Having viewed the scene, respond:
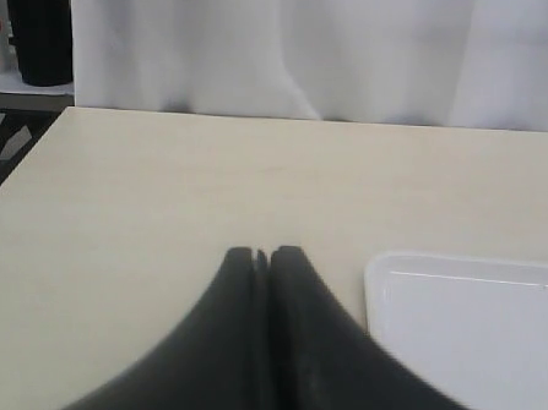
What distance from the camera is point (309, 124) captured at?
2.261 ft

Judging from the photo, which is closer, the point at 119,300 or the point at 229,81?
the point at 119,300

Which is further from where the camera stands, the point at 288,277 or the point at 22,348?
the point at 22,348

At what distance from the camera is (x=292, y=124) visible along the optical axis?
0.688m

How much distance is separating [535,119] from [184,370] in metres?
0.694

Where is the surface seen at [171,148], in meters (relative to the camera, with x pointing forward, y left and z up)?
(0.627, 0.108, 0.059)

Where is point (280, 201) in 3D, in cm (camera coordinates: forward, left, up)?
(54.4, -0.6, 0.3)

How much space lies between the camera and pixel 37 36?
74.6 centimetres

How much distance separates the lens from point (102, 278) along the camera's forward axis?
447 millimetres

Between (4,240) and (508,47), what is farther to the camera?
(508,47)

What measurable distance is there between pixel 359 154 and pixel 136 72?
0.263m

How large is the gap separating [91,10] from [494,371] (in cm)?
51.0

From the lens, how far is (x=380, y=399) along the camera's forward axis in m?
0.068

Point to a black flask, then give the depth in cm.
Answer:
[43, 7], 73.1 cm

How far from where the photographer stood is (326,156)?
0.623m

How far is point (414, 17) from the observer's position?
0.620 metres

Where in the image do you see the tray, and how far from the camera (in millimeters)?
(520,345), 401 millimeters

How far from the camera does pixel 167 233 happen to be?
49.7 cm

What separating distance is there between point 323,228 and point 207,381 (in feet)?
1.449
